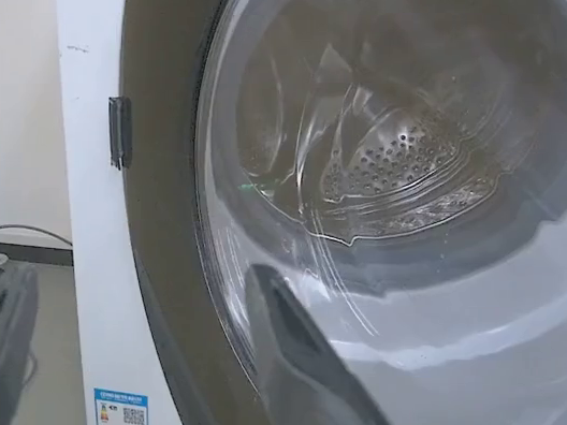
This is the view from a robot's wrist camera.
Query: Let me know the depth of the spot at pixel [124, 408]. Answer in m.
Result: 0.607 m
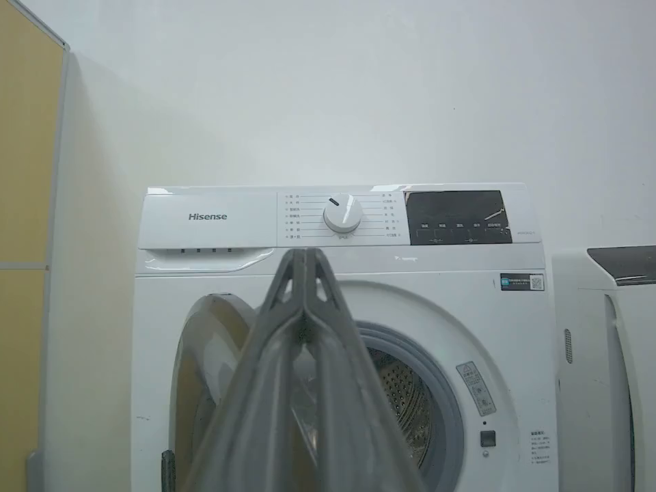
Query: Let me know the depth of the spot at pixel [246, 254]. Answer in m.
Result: 0.486 m
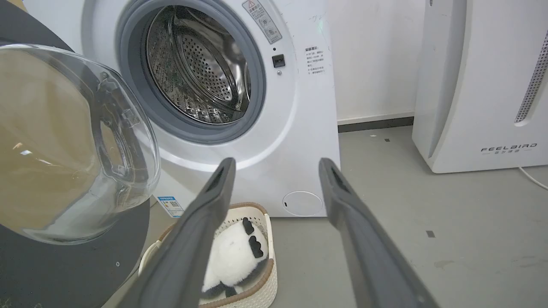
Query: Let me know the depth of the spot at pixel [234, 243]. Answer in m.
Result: 0.514 m
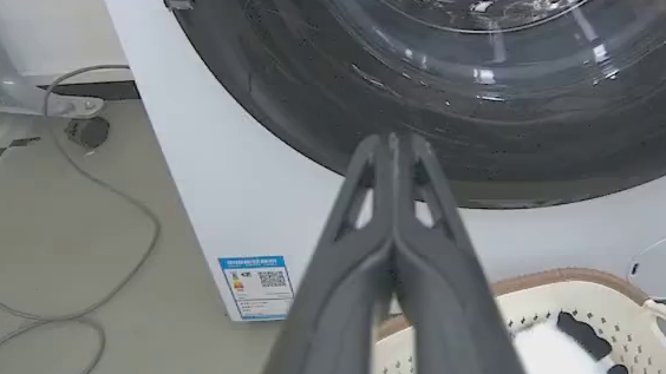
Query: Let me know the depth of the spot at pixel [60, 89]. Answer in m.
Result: 1.140 m
